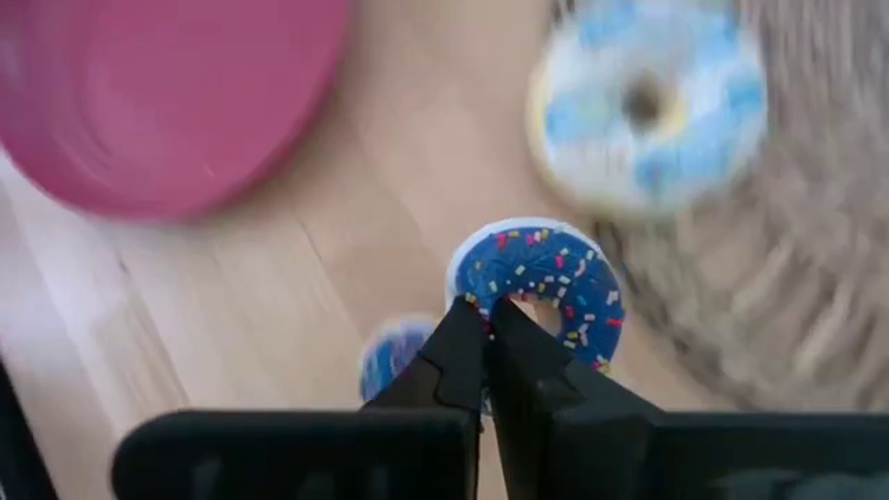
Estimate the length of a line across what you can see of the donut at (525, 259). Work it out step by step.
True size ≈ 4.4 cm
Edges: (462, 244), (623, 314)
Size in the image = √((623 − 462)² + (314 − 244)²) = 176 px
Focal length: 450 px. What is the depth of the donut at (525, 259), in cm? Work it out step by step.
Depth = focal length × true size ÷ size in the image = 450 × 4.4 ÷ 176 = 11.3 cm
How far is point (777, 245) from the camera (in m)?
0.171
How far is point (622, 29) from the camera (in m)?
0.157
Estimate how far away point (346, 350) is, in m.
0.206
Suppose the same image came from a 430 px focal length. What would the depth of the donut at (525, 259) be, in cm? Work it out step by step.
Depth = focal length × true size ÷ size in the image = 430 × 4.4 ÷ 176 = 10.8 cm
